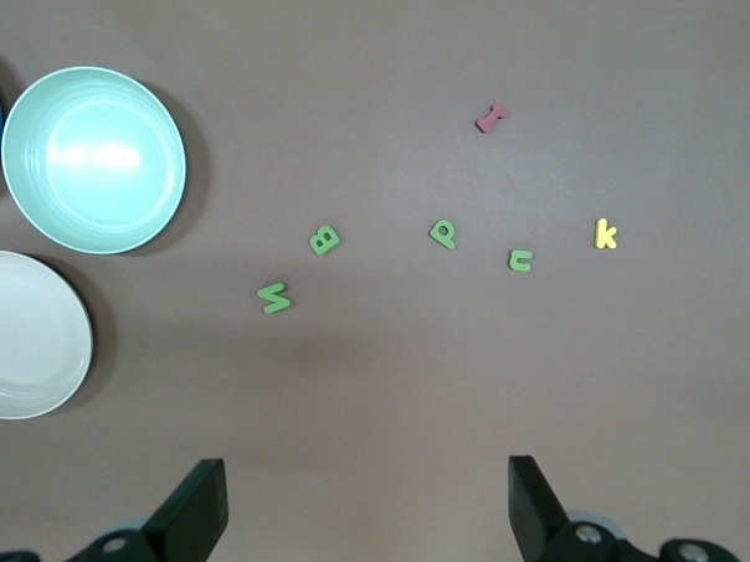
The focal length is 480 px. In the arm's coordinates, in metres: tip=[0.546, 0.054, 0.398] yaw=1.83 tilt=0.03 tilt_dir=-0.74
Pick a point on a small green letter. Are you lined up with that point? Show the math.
Small green letter: at (442, 231)
Spot straight below the gripper: (395, 295)
Error right in the picture ≈ 0.055 m
Error up in the picture ≈ 0.073 m
Picture right, in the arm's axes = (cos(yaw), sin(yaw)) = (cos(1.83), sin(1.83)) = (-0.256, 0.967)
Picture up, in the arm's axes = (-sin(yaw), cos(yaw)) = (-0.967, -0.256)
Move = error right × picture right + error up × picture up = 0.055 × (-0.256, 0.967) + 0.073 × (-0.967, -0.256) = (-0.085, 0.034) m
New position = tip + move = (0.546, 0.054) + (-0.085, 0.034) = (0.461, 0.088) m
Length of the move = √((-0.085)² + 0.034²) = 0.092 m
Lined up (within 0.02 m)? 0.092 ≥ 0.02, so no
